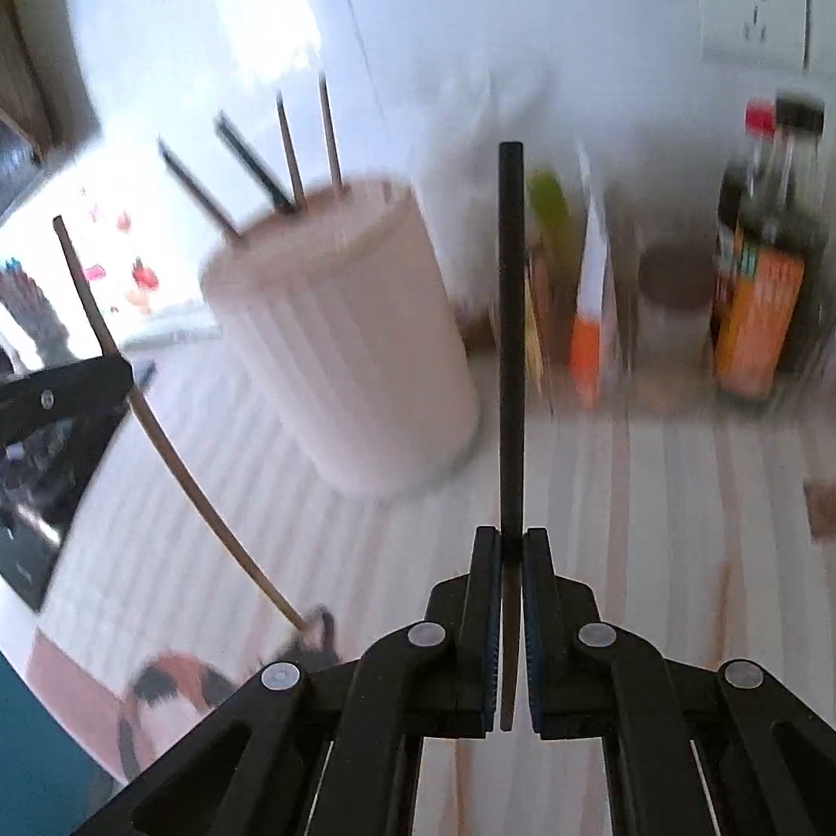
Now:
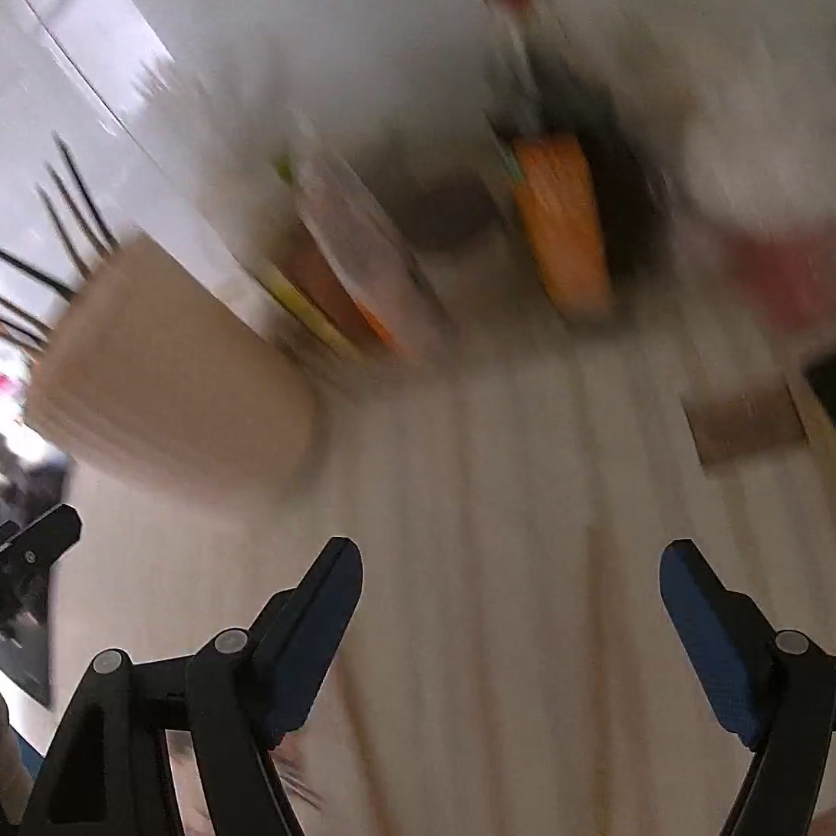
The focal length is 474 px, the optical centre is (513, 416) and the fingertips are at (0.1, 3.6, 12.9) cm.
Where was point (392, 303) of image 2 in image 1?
[608, 336]
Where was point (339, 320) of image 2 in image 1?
[544, 335]
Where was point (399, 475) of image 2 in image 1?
[562, 487]
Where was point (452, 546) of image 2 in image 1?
[606, 557]
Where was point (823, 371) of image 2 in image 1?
out of view
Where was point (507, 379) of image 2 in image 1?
[666, 430]
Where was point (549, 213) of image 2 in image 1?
[759, 308]
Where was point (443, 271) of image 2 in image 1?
[659, 325]
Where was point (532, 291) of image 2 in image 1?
[705, 366]
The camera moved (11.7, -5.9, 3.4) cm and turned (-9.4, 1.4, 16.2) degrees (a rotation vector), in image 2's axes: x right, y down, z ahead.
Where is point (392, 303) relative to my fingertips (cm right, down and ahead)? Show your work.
Same point in image 1: (608, 336)
Lens distortion: small
Without the rotation = (608, 336) rotated by (9.4, -1.4, -16.2) degrees = (562, 231)
Disparity in x = 562 − 392 = 170 px
Pixels from centre = 562 − 513 = 49 px
Depth = (focal length × move right − pixels from centre × move ahead) ÷ disparity = (474 × 11.7 − 49 × 3.4) ÷ 170 = (5545.8 − 166.6) ÷ 170 = 5379.2 ÷ 170 = 31.6 cm
Right of the camera ≈ -8.4 cm
Down from the camera ≈ -7.9 cm
Offset = (right, down, depth) − fingertips = (-8.4, -7.9, 31.6) − (0.1, 3.6, 12.9) = (-8.5, -11.5, 18.7) cm
Between the fingers? no
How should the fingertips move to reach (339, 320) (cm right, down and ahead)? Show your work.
Same point in image 1: (544, 335)
Lens distortion: too large to triangulate
Depth by eye ≈ 33.3 cm
Right of the camera ≈ -13.0 cm
Down from the camera ≈ -7.1 cm
Offset = (right, down, depth) − fingertips = (-13.0, -7.1, 33.3) − (0.1, 3.6, 12.9) = (-13.1, -10.7, 20.4) cm
Between the fingers? no
